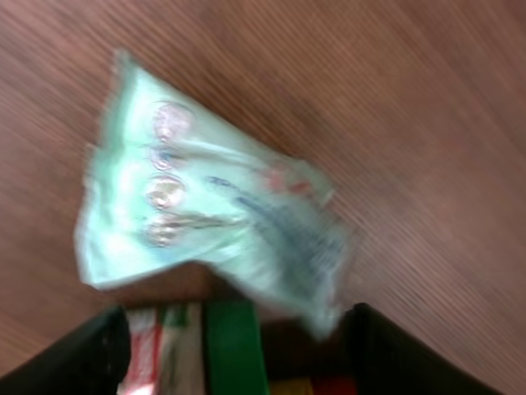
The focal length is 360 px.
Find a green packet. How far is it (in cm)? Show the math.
Pixel: (202, 198)
Edges: (90, 166), (335, 219)
Span in pixels = sqrt((335 - 90)**2 + (219 - 166)**2) = 251 px
Actual span ~ 12.2 cm
Depth = focal length * actual span / span in pixels = 360 * 12.2 / 251 = 17.5 cm
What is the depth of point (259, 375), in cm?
15.4
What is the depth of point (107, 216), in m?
0.164
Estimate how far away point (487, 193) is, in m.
0.189
